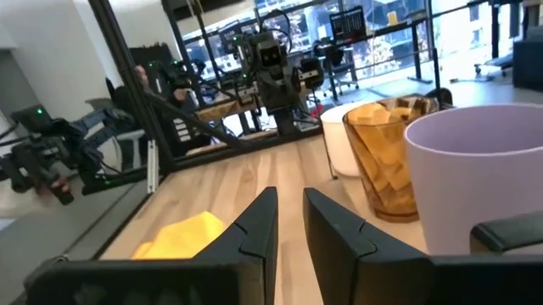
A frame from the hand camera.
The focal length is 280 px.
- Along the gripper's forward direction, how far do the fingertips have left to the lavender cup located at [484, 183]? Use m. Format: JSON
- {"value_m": 0.017}
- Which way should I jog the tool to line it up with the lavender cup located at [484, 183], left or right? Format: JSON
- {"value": "right"}
